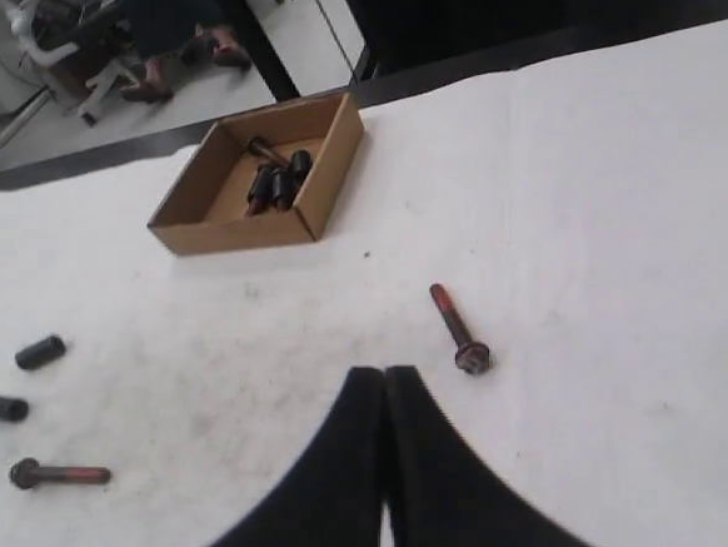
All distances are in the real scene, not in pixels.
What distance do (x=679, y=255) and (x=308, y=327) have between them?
227mm

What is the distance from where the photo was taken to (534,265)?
0.37 m

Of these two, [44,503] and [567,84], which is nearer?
[44,503]

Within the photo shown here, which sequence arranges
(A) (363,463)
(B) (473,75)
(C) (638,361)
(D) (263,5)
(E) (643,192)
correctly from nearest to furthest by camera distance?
(A) (363,463), (C) (638,361), (E) (643,192), (B) (473,75), (D) (263,5)

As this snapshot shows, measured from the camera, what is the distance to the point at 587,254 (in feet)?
1.19

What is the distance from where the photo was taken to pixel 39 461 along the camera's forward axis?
418 millimetres

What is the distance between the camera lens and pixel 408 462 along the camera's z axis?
0.08m

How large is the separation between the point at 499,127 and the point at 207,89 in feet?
8.49

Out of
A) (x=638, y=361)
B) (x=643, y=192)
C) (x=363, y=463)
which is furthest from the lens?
(x=643, y=192)

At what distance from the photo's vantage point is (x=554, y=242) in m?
0.38

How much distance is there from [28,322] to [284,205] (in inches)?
9.36

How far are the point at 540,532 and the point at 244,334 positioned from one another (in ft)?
1.22

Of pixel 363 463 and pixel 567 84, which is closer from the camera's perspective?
pixel 363 463

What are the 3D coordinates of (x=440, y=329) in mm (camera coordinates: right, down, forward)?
(46, 33, 365)

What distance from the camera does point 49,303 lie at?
1.764ft

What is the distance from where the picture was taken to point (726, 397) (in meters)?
0.28

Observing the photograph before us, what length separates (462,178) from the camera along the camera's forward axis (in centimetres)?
45.0

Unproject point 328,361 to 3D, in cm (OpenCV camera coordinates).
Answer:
(-2.2, 5.4, 38.1)

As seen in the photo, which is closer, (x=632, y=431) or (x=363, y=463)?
(x=363, y=463)

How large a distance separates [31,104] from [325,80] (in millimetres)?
2087

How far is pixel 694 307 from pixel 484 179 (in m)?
0.17

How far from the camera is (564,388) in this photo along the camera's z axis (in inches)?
12.28

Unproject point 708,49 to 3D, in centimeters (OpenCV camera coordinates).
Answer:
(25.5, -16.6, 44.4)
